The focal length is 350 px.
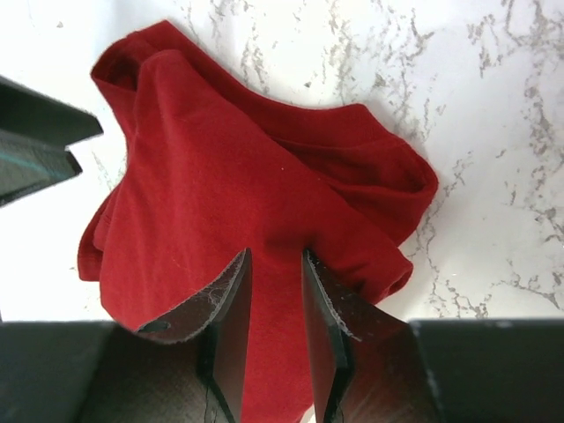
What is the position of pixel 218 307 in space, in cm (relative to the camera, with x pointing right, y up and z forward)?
(-1.5, -2.4, 8.7)

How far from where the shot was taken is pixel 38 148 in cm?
15.1

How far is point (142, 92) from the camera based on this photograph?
19.2 centimetres

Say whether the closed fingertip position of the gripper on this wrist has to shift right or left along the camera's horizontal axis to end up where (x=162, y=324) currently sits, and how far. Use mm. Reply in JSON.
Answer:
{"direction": "left", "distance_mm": 24}

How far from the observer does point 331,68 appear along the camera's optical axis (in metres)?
0.166

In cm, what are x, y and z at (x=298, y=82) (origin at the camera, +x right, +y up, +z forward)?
(0.9, 6.7, 17.8)

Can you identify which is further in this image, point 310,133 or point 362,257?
point 310,133

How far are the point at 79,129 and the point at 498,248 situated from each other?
228 mm

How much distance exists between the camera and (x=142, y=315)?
244 mm

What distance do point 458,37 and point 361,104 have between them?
0.044 meters

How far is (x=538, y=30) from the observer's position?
120 mm

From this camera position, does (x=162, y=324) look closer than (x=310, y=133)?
Yes

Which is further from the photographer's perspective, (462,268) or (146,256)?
(146,256)

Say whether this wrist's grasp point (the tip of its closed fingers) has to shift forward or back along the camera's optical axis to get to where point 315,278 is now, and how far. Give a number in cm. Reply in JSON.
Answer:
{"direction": "back", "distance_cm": 3.9}

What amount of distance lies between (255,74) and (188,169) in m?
0.067

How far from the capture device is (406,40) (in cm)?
14.5

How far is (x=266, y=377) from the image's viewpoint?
178 mm

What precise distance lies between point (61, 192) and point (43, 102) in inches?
8.25

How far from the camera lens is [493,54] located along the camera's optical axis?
0.129 meters

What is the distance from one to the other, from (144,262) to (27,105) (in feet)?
0.367

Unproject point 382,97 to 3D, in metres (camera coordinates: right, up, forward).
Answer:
(0.047, 0.052, 0.156)

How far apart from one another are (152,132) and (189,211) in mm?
60

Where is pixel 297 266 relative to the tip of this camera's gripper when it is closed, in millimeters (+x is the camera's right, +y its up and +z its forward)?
(10, -4, 8)

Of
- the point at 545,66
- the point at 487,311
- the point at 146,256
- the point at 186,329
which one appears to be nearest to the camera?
the point at 186,329

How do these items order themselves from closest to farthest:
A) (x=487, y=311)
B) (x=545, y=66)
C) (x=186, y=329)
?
(x=186, y=329)
(x=545, y=66)
(x=487, y=311)

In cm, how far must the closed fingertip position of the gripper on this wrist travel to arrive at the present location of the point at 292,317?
3.4

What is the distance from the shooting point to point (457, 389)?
3.0 centimetres
